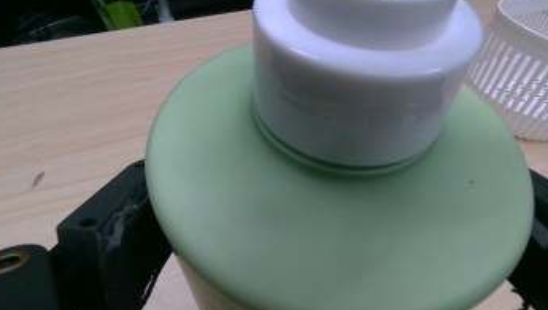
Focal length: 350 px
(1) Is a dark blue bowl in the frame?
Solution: no
(2) Where in the image do you see a green bottle, and how far from the camera (in cm)?
Solution: x=337, y=202, 6 centimetres
(3) How far off is point x=148, y=110 from point x=108, y=307? No need to be exact.
Solution: 31 centimetres
